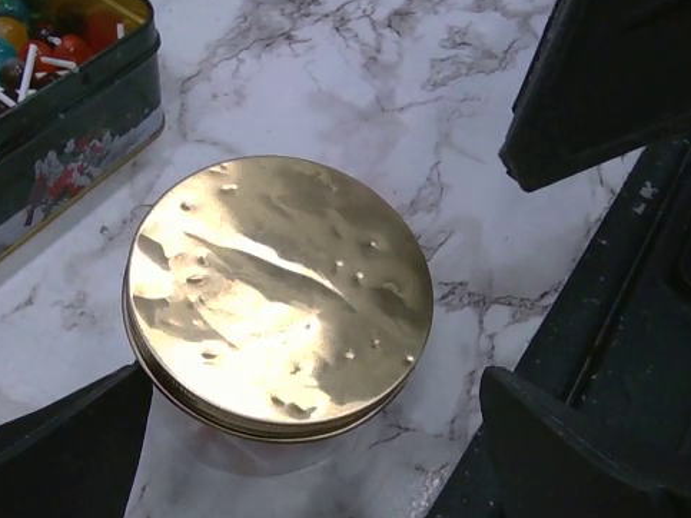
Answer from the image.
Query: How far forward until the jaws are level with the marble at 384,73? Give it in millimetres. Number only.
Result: 206
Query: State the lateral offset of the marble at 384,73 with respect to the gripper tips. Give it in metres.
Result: 0.031 to the right
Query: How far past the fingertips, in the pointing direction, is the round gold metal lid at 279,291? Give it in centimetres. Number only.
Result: 1.5
